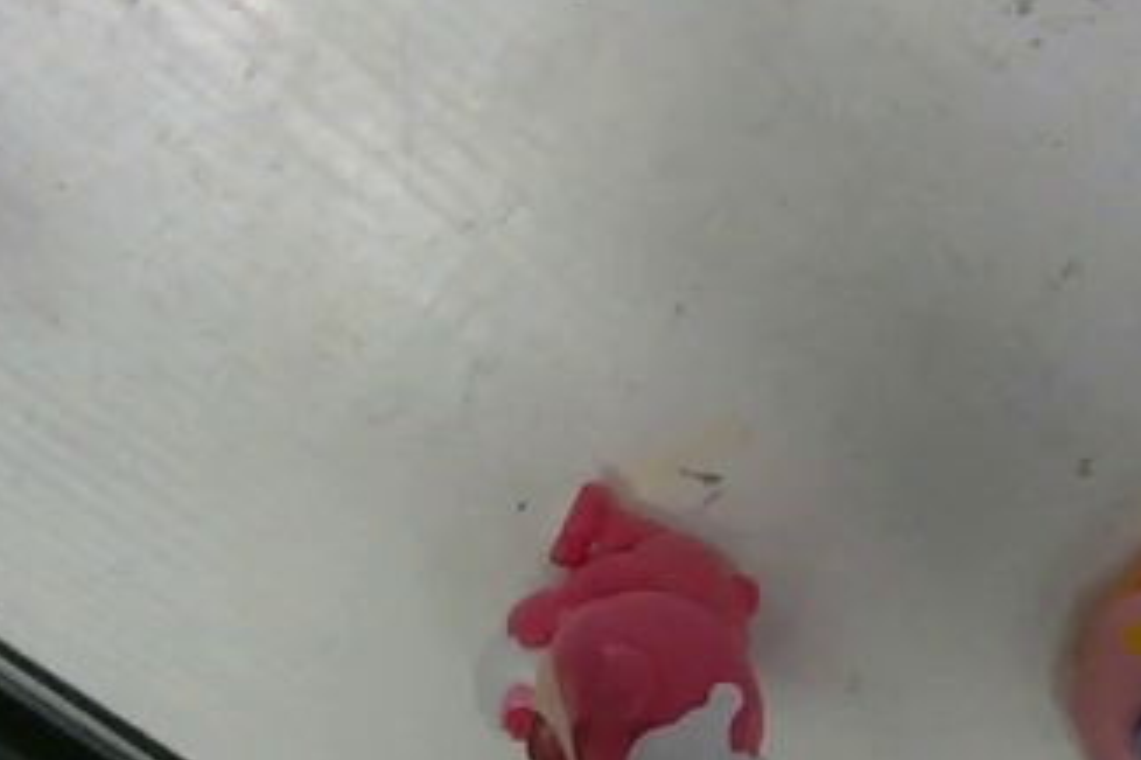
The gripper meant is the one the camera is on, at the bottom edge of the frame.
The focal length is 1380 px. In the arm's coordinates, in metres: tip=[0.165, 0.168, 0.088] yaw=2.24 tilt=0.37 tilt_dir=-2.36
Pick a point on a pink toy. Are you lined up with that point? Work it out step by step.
Pink toy: pixel (621, 677)
Spot straight below the gripper: (643, 429)
Offset right in the image ≈ -0.002 m
Offset up in the image ≈ -0.017 m
Image right, in the arm's axes = (cos(yaw), sin(yaw)) = (cos(2.24), sin(2.24)) = (-0.620, 0.784)
Image up, in the arm's axes = (-sin(yaw), cos(yaw)) = (-0.784, -0.620)
Move = offset right × image right + offset up × image up = -0.002 × (-0.620, 0.784) + (-0.017) × (-0.784, -0.620) = (0.015, 0.009) m
New position = tip + move = (0.165, 0.168) + (0.015, 0.009) = (0.180, 0.177) m
Length of the move = √(0.015² + 0.009²) = 0.017 m
Lined up (within 0.02 m)? 0.017 < 0.02, so yes
